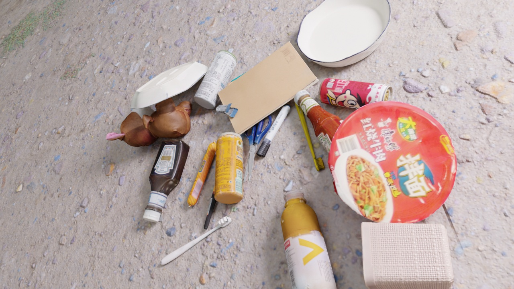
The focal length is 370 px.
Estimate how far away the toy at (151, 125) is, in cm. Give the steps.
Edge pixels: (106, 135), (190, 114)
Physical size ≈ 21.7 cm
Size in pixels = √((190 − 106)² + (135 − 114)²) = 87 px
Distance = focal length × physical size ÷ size in pixels = 370 × 21.7 ÷ 87 = 92.3 cm
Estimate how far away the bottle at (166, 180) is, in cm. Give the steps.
Edge pixels: (177, 139), (150, 221)
Physical size ≈ 20.2 cm
Size in pixels = √((177 − 150)² + (221 − 139)²) = 86 px
Distance = focal length × physical size ÷ size in pixels = 370 × 20.2 ÷ 86 = 86.9 cm
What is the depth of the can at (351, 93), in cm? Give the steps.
Edge pixels: (319, 90), (390, 99)
Physical size ≈ 13.9 cm
Size in pixels = √((390 − 319)² + (99 − 90)²) = 72 px
Distance = focal length × physical size ÷ size in pixels = 370 × 13.9 ÷ 72 = 71.4 cm
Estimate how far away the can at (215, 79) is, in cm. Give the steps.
Edge pixels: (230, 52), (201, 106)
Physical size ≈ 15.4 cm
Size in pixels = √((230 − 201)² + (106 − 52)²) = 61 px
Distance = focal length × physical size ÷ size in pixels = 370 × 15.4 ÷ 61 = 93.4 cm
